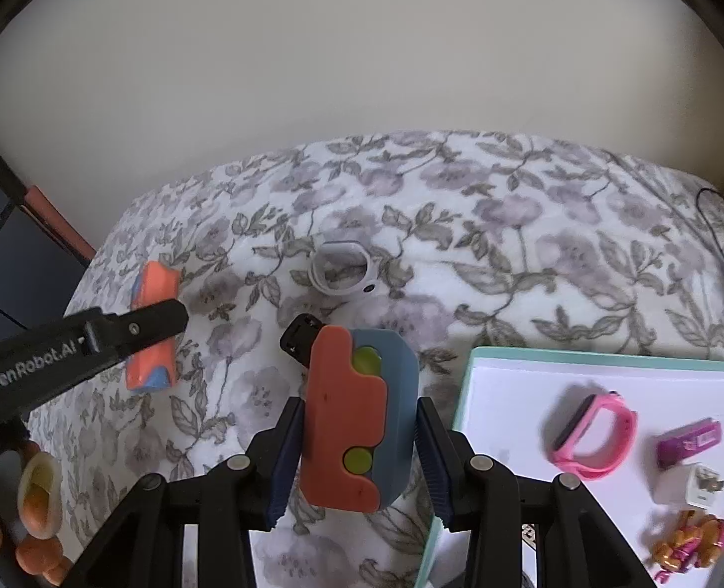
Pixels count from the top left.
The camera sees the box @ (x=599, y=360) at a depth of 15.1 centimeters.
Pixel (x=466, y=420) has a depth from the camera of 17.9 centimeters.
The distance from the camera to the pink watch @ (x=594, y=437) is 14.3 centimeters.
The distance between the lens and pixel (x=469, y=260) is 24.6 centimeters.
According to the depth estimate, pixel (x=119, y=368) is 30.5 centimeters from the camera.
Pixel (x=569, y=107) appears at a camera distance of 28.5 centimeters.
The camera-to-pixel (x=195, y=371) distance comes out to 26.5 centimeters.
